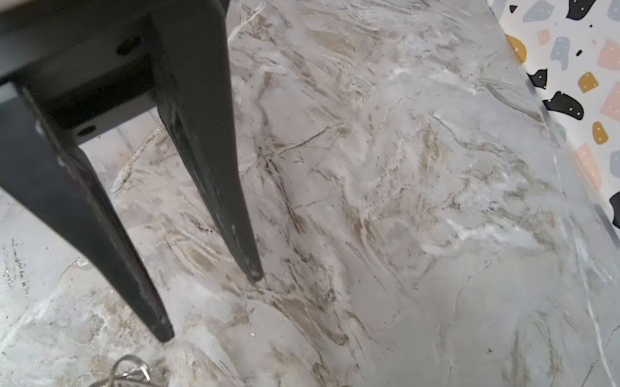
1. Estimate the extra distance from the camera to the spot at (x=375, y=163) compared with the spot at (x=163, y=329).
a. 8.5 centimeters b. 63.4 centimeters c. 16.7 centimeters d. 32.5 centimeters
d
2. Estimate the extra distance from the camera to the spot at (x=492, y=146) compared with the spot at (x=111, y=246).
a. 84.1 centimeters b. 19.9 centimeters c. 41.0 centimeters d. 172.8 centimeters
c
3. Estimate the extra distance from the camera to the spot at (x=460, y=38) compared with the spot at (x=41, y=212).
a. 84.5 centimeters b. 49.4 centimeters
b
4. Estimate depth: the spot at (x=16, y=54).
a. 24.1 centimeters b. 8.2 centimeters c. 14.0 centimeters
b
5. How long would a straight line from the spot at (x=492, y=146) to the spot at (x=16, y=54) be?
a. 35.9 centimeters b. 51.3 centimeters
b
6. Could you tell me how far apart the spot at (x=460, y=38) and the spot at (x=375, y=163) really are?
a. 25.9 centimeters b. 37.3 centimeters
a
